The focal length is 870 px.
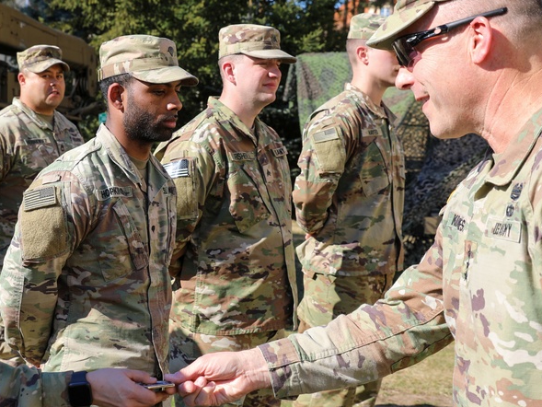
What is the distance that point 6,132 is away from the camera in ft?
19.4

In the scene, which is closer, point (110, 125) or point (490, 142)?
point (490, 142)

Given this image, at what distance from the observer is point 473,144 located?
11.9 m

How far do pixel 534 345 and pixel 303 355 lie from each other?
824 mm

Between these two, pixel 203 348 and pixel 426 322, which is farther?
pixel 203 348

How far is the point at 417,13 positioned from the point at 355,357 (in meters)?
0.97

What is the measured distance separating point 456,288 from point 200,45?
1734 cm

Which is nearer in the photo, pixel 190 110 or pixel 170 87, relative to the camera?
pixel 170 87

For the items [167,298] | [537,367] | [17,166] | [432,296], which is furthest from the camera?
[17,166]

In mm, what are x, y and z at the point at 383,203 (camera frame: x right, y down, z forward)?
(638, -3, 4966)

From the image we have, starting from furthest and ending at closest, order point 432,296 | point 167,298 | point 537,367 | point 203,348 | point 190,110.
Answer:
point 190,110
point 203,348
point 167,298
point 432,296
point 537,367

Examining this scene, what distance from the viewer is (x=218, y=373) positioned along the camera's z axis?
8.61 feet

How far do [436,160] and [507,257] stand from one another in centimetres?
1035

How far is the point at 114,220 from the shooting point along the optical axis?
10.5 feet

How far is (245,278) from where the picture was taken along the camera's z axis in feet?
13.9

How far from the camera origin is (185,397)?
271 cm

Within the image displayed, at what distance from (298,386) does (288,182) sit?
2316 millimetres

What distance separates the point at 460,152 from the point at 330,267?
7380mm

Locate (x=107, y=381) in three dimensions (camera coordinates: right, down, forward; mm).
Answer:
(-491, 534, 2584)

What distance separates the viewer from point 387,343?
8.06 feet

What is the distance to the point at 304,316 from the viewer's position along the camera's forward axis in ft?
16.7

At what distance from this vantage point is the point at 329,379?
2481 mm

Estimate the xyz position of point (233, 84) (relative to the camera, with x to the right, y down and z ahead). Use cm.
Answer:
(-20, -64, 461)
